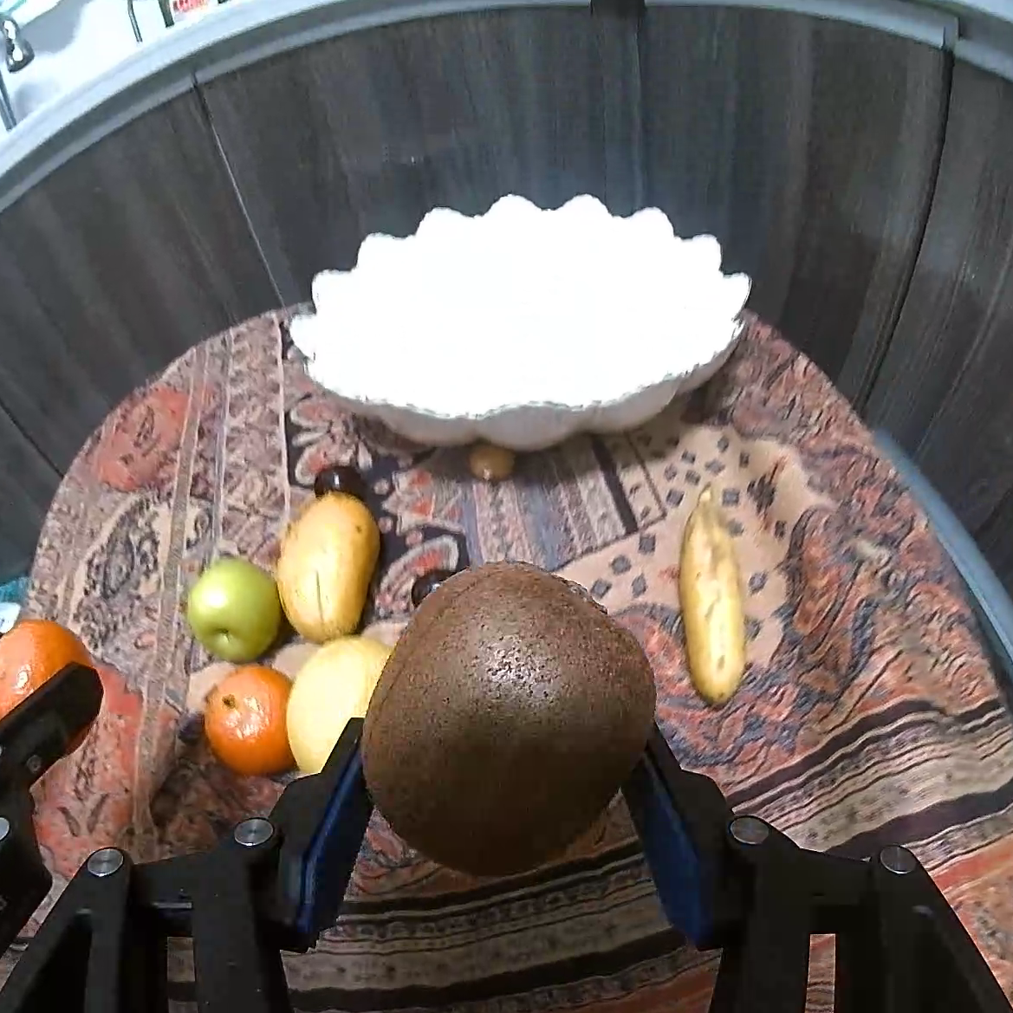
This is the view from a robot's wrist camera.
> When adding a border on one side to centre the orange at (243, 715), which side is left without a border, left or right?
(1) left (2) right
2
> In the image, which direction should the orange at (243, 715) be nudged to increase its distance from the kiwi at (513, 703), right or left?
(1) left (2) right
1
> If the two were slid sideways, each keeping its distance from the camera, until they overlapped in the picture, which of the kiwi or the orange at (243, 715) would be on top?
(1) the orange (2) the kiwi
2
